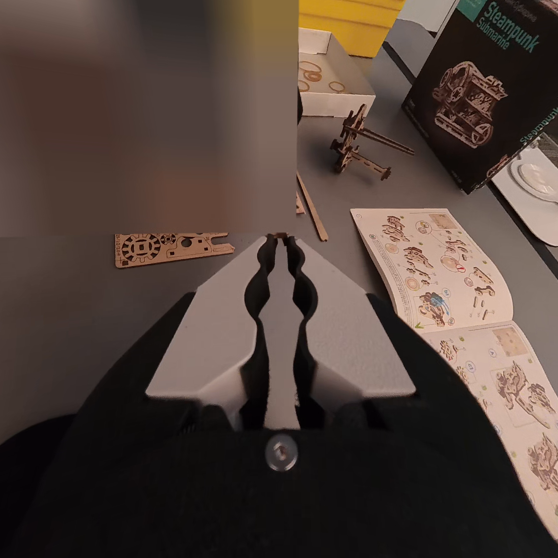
I'd like the distance from the camera to the dark product box at x=509, y=85.
Answer:
The dark product box at x=509, y=85 sits about 0.285 metres away.
What's the distance from my viewpoint to the open instruction booklet at x=453, y=289?
Answer:
0.267 metres or so.
Camera distance of the grey desk at x=49, y=289?
Answer:
About 0.214 metres from the camera.
distance from camera to the spot at x=407, y=224?
Answer:
Depth: 0.313 metres.
How much further from the camera does the spot at x=396, y=272 appear to be than the spot at x=388, y=518?
Answer:
Roughly 0.220 metres.
Depth reading at the spot at x=512, y=130?
Answer:
Somewhere near 0.292 metres.
As seen in the photo, which lies farther from the camera: the spot at x=179, y=369 or the spot at x=413, y=210?
Answer:
The spot at x=413, y=210 is farther.
From this vantage point, how far off is the spot at x=225, y=342?
Answer:
0.078 metres from the camera.
